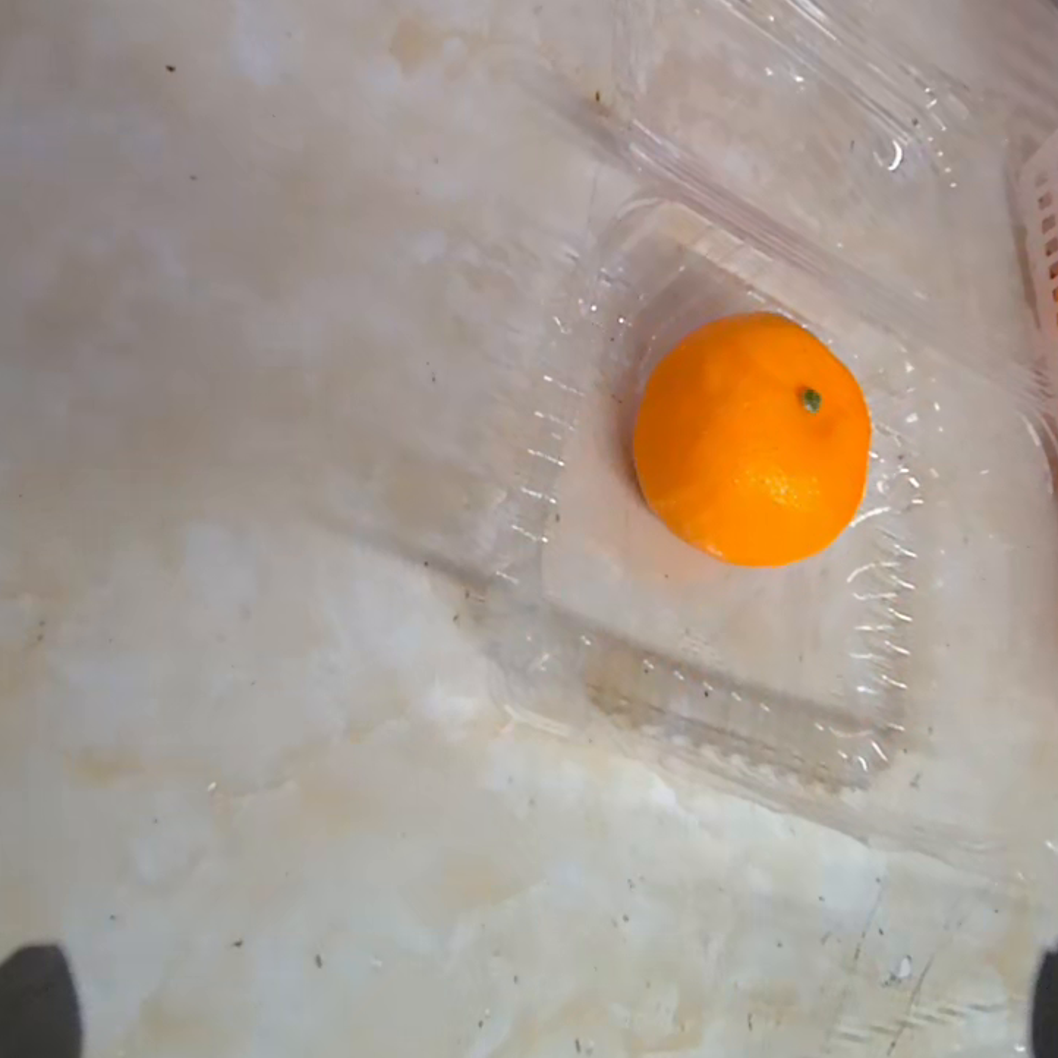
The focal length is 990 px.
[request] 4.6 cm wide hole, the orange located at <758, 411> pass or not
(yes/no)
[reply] No.
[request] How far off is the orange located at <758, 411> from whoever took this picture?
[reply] 11.1 in.
